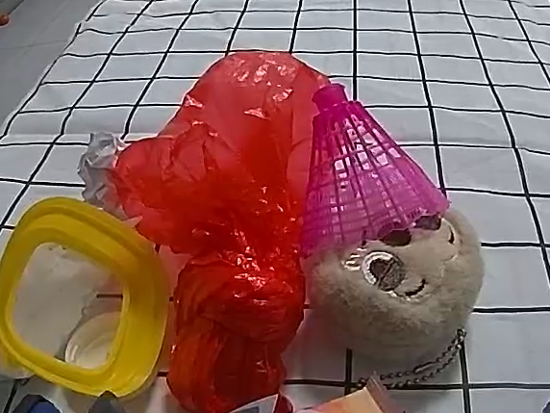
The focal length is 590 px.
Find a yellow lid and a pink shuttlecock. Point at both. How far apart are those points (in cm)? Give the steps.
Yellow lid: pixel (82, 294), depth ≈ 24.6 cm
Pink shuttlecock: pixel (361, 183), depth ≈ 24.3 cm
Difference across the image ≈ 12.9 cm
Depth difference = 24.6 - 24.3 = 0.3 cm
Distance = √(difference across the image² + depth difference²) = √(12.9² + 0.3²) = 12.9 cm
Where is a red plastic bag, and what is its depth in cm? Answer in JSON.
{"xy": [236, 231], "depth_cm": 23.0}
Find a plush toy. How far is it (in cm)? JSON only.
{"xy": [399, 289], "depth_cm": 21.7}
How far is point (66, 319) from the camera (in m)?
0.245
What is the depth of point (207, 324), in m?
0.217
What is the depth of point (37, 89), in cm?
41.1
